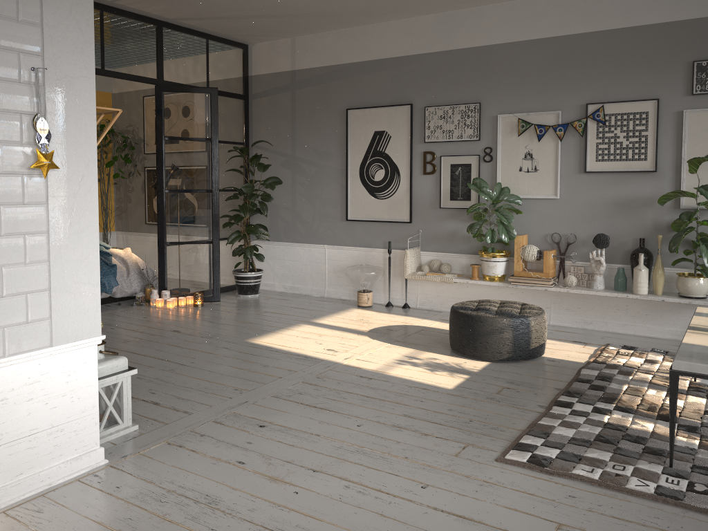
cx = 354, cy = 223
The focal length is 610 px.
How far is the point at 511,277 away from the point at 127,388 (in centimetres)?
355

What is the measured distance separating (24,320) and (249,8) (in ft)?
14.2

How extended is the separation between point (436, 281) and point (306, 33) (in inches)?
126

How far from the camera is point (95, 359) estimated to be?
2.76 metres

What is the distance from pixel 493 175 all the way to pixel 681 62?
1822mm

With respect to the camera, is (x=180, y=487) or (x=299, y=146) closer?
(x=180, y=487)

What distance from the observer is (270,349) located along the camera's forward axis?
4763mm

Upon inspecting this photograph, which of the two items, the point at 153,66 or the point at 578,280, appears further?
the point at 153,66

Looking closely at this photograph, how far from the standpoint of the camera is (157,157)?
644cm

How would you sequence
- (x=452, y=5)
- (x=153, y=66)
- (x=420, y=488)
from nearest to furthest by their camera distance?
(x=420, y=488), (x=452, y=5), (x=153, y=66)

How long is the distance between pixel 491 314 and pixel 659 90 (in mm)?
2419

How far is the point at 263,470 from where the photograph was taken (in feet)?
8.97

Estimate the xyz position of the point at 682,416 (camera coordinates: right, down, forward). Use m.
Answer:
(1.79, 1.05, 3.33)

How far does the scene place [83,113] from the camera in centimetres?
264

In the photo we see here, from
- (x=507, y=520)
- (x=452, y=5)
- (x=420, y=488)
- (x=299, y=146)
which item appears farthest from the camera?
(x=299, y=146)

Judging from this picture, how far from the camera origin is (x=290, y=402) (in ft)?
11.8

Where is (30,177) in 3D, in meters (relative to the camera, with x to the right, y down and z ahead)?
(-1.30, -0.19, 2.46)

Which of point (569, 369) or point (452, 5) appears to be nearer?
point (569, 369)

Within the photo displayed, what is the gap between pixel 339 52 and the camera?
267 inches

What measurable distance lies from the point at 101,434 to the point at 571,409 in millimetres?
2509

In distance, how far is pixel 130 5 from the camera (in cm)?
586

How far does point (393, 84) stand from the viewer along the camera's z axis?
21.1 feet

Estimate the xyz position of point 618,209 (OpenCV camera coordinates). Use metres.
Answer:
(2.29, -0.12, 5.31)
